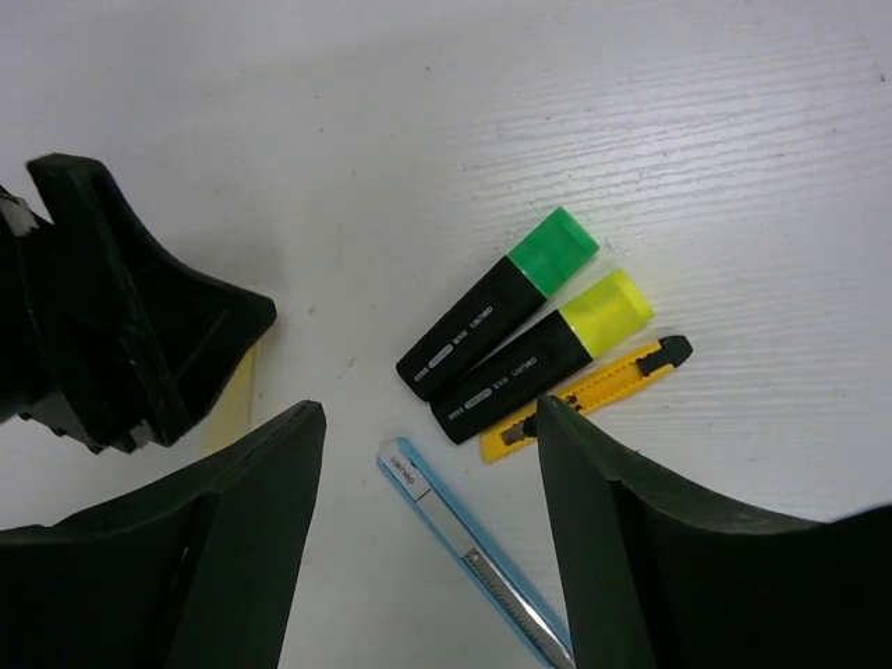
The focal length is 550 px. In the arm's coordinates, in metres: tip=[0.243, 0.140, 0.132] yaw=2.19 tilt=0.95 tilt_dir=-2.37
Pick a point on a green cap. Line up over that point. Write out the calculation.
Green cap: pixel (555, 250)
Spot straight below the gripper: (486, 394)
Offset right in the image ≈ 0.032 m
Offset up in the image ≈ 0.062 m
Image right, in the arm's axes = (cos(yaw), sin(yaw)) = (cos(2.19), sin(2.19)) = (-0.580, 0.814)
Image up, in the arm's axes = (-sin(yaw), cos(yaw)) = (-0.814, -0.580)
Move = offset right × image right + offset up × image up = 0.032 × (-0.580, 0.814) + 0.062 × (-0.814, -0.580) = (-0.069, -0.010) m
Target = tip + move = (0.243, 0.140) + (-0.069, -0.010) = (0.174, 0.130) m
Length of the move = √((-0.069)² + (-0.010)²) = 0.070 m
Lined up already (within 0.02 m)? 0.070 ≥ 0.02, so no
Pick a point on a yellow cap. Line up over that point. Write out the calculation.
Yellow cap: pixel (608, 314)
Spot straight below the gripper: (486, 394)
Offset right in the image ≈ 0.052 m
Offset up in the image ≈ 0.034 m
Image right, in the arm's axes = (cos(yaw), sin(yaw)) = (cos(2.19), sin(2.19)) = (-0.580, 0.814)
Image up, in the arm's axes = (-sin(yaw), cos(yaw)) = (-0.814, -0.580)
Move = offset right × image right + offset up × image up = 0.052 × (-0.580, 0.814) + 0.034 × (-0.814, -0.580) = (-0.058, 0.023) m
Target = tip + move = (0.243, 0.140) + (-0.058, 0.023) = (0.185, 0.163) m
Length of the move = √((-0.058)² + 0.023²) = 0.062 m
Lined up already (within 0.02 m)? 0.062 ≥ 0.02, so no
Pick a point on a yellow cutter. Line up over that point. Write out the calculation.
Yellow cutter: pixel (586, 397)
Spot straight below the gripper: (486, 394)
Offset right in the image ≈ 0.043 m
Offset up in the image ≈ -0.001 m
Image right, in the arm's axes = (cos(yaw), sin(yaw)) = (cos(2.19), sin(2.19)) = (-0.580, 0.814)
Image up, in the arm's axes = (-sin(yaw), cos(yaw)) = (-0.814, -0.580)
Move = offset right × image right + offset up × image up = 0.043 × (-0.580, 0.814) + (-0.001) × (-0.814, -0.580) = (-0.024, 0.036) m
Target = tip + move = (0.243, 0.140) + (-0.024, 0.036) = (0.219, 0.176) m
Length of the move = √((-0.024)² + 0.036²) = 0.043 m
Lined up already (within 0.02 m)? 0.043 ≥ 0.02, so no
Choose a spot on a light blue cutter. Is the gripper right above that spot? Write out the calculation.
Light blue cutter: pixel (467, 551)
Spot straight below the gripper: (486, 394)
Offset right in the image ≈ -0.012 m
Offset up in the image ≈ -0.072 m
Image right, in the arm's axes = (cos(yaw), sin(yaw)) = (cos(2.19), sin(2.19)) = (-0.580, 0.814)
Image up, in the arm's axes = (-sin(yaw), cos(yaw)) = (-0.814, -0.580)
Move = offset right × image right + offset up × image up = -0.012 × (-0.580, 0.814) + (-0.072) × (-0.814, -0.580) = (0.066, 0.032) m
Target = tip + move = (0.243, 0.140) + (0.066, 0.032) = (0.309, 0.172) m
Length of the move = √(0.066² + 0.032²) = 0.073 m
Lined up (within 0.02 m)? 0.073 ≥ 0.02, so no
